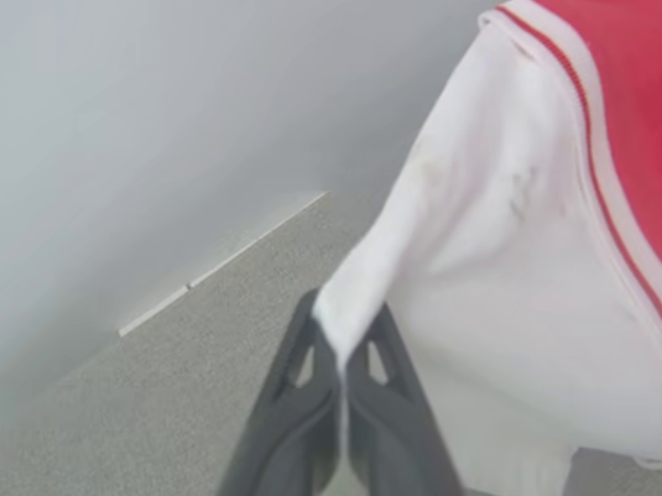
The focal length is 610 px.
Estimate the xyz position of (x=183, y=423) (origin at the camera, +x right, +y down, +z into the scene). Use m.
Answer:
(-0.081, 0.096, 0.334)

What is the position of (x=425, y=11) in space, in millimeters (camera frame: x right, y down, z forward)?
(85, -214, 542)

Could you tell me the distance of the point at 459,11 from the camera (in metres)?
0.56

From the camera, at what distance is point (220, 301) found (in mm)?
375

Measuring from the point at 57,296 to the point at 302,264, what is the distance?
0.33 metres

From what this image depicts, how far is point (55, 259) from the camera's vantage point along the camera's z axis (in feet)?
1.83

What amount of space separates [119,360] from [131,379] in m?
0.02

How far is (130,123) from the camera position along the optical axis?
0.50 meters

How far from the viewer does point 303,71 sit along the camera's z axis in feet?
1.75

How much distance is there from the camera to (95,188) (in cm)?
52.4

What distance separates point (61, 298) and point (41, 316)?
25 millimetres

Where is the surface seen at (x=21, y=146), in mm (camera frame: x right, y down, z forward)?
(-234, -77, 470)

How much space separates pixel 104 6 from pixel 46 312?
0.31 m

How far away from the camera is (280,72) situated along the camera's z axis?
1.713 ft

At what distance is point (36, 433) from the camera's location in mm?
365

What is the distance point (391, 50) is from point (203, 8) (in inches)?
7.12

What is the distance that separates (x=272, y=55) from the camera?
19.95 inches
